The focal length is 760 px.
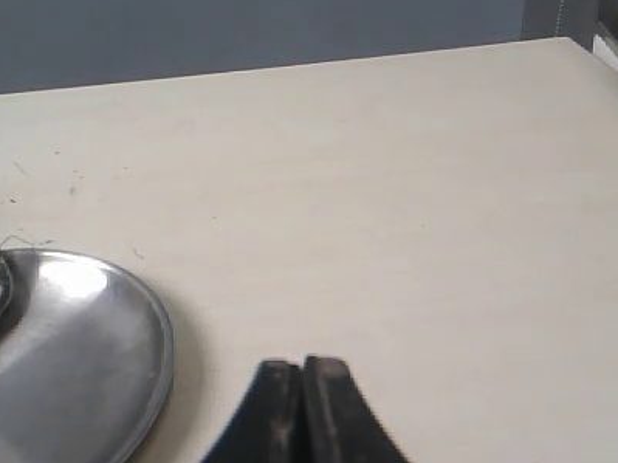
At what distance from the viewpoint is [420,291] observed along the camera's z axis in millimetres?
426

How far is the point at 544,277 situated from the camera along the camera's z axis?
17.03 inches

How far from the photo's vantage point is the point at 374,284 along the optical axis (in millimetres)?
433

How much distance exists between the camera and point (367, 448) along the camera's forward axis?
8.9 cm

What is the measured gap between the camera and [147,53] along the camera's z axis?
3.238 feet

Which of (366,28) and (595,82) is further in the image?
(366,28)

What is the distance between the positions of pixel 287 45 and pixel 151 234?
1.963 ft

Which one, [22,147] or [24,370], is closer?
[24,370]

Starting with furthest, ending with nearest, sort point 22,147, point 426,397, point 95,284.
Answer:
point 22,147, point 95,284, point 426,397

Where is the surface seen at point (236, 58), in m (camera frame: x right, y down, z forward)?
(-0.097, -0.232, 1.013)

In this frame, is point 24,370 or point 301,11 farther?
point 301,11

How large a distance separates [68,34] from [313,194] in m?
0.580

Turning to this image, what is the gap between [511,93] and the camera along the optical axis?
0.626m

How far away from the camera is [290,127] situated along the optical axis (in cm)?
59.1

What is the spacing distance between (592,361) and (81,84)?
31.26 inches

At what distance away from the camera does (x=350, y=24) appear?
40.06 inches

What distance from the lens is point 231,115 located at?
611mm

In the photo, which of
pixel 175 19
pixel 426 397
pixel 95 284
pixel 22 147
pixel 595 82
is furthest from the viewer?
pixel 175 19

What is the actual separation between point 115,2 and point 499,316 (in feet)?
2.349

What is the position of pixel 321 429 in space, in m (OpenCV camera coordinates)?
(0.001, 0.024, 0.093)

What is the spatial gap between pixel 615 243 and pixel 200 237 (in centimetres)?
25.0

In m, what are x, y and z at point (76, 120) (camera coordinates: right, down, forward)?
(-0.186, -0.090, 0.611)

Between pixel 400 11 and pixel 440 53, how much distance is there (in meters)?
0.347
